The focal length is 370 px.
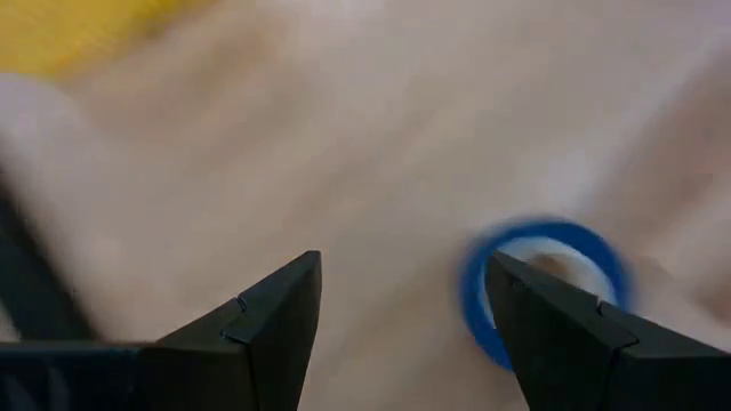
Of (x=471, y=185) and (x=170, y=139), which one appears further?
(x=170, y=139)

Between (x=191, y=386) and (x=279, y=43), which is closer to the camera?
(x=191, y=386)

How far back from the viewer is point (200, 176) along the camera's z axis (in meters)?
0.20

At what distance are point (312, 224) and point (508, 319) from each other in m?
0.12

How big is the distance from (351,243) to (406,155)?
0.05 m

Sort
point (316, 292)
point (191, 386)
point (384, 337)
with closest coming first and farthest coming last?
1. point (191, 386)
2. point (316, 292)
3. point (384, 337)

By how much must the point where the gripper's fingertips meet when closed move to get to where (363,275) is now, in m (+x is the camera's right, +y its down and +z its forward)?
(-0.012, 0.013, 0.068)

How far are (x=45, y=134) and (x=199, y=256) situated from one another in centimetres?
12.3

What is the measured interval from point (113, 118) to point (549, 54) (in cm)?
23.7

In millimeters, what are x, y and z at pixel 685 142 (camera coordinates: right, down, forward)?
(146, -31, 168)

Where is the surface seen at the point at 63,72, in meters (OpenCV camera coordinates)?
(-0.180, -0.081, 0.216)

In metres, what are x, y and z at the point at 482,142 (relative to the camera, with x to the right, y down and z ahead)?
(0.056, -0.032, 0.180)

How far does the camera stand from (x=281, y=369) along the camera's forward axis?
0.07m

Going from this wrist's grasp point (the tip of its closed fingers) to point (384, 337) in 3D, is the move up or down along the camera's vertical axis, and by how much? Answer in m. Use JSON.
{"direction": "down", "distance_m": 0.041}

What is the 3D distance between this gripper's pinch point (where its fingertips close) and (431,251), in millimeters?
68

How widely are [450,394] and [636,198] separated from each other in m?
0.12

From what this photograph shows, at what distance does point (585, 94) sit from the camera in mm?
177

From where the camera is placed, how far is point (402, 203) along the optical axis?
18.0 centimetres

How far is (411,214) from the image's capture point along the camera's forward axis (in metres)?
0.18

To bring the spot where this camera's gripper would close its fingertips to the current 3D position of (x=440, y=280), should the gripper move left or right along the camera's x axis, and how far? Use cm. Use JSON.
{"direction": "right", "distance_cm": 2.4}

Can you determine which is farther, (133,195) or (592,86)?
(133,195)

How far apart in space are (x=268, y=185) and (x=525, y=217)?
0.416ft

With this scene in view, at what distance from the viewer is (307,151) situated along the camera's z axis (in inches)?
7.49

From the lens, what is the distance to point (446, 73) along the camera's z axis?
0.19 m

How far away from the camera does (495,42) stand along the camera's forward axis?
187 millimetres

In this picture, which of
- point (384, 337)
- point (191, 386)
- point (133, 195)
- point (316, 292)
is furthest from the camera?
point (133, 195)

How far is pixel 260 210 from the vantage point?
189 millimetres
